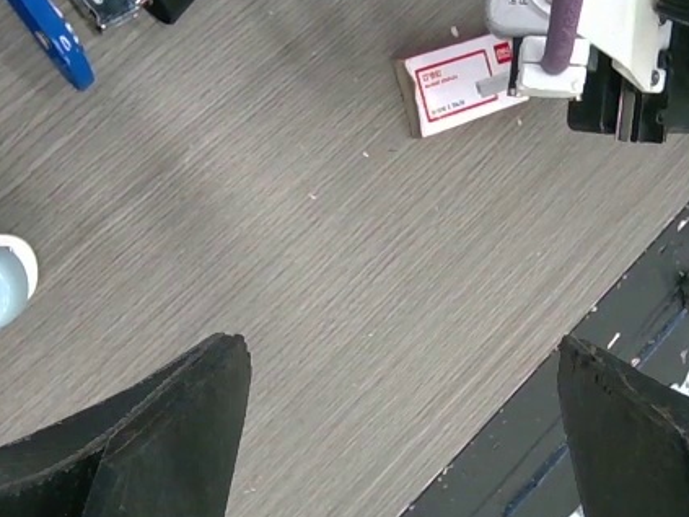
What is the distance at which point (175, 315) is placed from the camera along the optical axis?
0.992 ft

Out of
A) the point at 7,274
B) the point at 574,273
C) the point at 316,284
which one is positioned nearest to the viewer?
the point at 7,274

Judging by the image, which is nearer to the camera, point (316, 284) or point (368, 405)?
point (316, 284)

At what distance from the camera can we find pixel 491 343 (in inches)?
14.52

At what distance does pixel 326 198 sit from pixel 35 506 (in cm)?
25.9

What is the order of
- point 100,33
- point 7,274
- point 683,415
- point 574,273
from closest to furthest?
1. point 683,415
2. point 7,274
3. point 100,33
4. point 574,273

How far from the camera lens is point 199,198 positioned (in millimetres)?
298

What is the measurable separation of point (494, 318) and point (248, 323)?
14.3cm

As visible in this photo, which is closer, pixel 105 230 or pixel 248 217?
pixel 105 230

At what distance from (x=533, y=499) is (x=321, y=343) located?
18.6 centimetres

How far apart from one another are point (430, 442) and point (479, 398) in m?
0.039

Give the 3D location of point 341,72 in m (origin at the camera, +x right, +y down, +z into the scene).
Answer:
(-0.001, -0.089, 0.311)

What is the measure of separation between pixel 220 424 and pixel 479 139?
0.256 meters

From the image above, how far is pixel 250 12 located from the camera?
0.960 ft

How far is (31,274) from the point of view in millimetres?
271

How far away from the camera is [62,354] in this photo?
288 mm

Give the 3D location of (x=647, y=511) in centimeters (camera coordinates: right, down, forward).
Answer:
(4.5, 3.8, 9.0)

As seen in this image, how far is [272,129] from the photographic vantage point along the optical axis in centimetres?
30.4

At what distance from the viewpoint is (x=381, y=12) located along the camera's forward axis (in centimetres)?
31.4

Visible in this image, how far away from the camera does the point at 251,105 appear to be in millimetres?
299

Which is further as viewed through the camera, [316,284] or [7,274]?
[316,284]

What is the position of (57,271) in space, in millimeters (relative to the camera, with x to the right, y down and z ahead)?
(-120, 6, 283)

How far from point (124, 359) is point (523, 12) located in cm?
22.3
